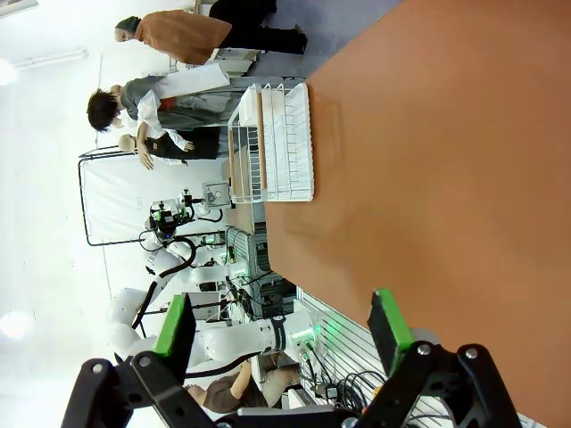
Who's farther from the camera here, the spot at (55, 94) or the spot at (326, 368)? Answer: The spot at (55, 94)
Estimate the true distance between the spot at (326, 368) and the spot at (177, 344). Don't use digits. Answer: One hundred six centimetres
For this image, is the camera closer to the spot at (401, 95) or not, when compared with the spot at (123, 78)? Return a boolean. Answer: True
how far away is the spot at (177, 344) from the camera in this shot
Don't use digits. Answer: Eleven centimetres
What's the depth of the spot at (181, 83) in this frame? Don't use digits. Answer: One hundred sixty-eight centimetres
